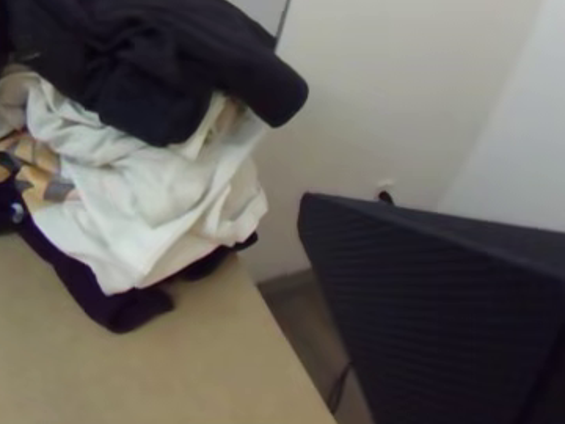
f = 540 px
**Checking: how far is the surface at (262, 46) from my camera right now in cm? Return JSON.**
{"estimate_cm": 40.3}

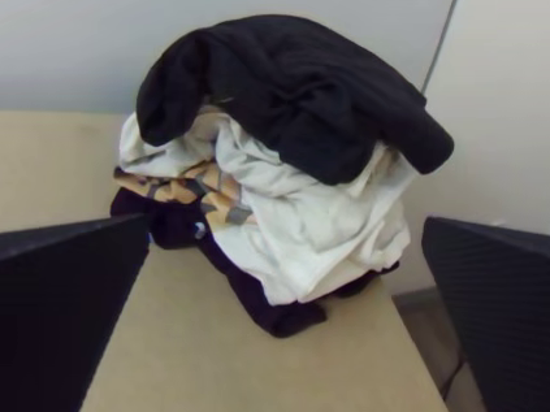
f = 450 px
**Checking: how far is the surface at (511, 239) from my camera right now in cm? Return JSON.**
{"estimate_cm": 7.2}

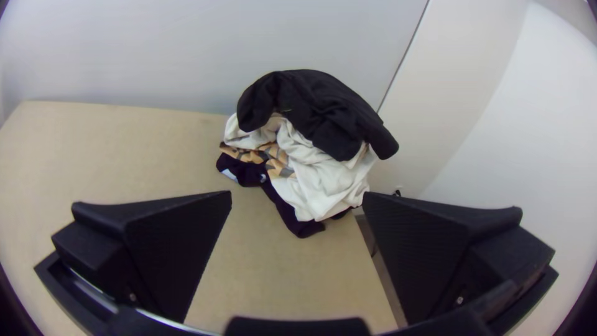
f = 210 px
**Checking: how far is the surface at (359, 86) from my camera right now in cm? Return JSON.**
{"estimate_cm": 68.3}

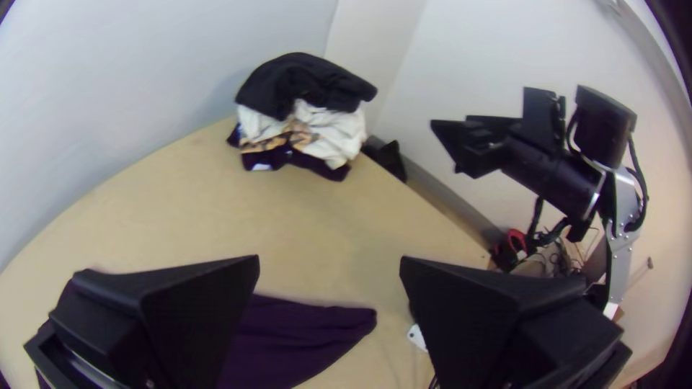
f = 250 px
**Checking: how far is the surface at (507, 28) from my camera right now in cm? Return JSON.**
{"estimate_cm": 89.2}

